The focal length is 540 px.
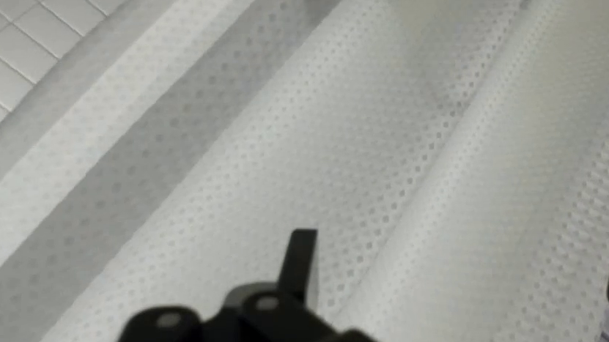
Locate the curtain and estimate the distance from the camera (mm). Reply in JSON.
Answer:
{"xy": [352, 156], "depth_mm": 317}

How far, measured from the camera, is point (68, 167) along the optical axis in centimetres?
23.8

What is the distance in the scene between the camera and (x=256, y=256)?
0.301m

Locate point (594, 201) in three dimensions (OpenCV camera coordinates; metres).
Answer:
(0.193, 0.020, 0.338)

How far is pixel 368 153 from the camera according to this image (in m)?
0.316

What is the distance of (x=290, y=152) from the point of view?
0.328 metres

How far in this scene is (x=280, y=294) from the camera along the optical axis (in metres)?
0.116

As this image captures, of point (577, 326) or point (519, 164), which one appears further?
point (519, 164)

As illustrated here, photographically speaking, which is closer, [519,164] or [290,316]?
[290,316]

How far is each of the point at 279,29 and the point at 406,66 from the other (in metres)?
0.087

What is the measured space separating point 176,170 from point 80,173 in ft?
0.156

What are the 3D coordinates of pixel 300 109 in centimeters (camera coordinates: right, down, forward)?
(-0.2, -3.8, 33.7)

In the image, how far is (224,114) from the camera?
291mm

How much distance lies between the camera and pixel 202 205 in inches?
12.95

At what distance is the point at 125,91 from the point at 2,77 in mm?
1088

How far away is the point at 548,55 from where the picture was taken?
45.6 centimetres

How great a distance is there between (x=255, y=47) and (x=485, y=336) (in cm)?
21.3

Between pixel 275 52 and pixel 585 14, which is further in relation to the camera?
pixel 585 14
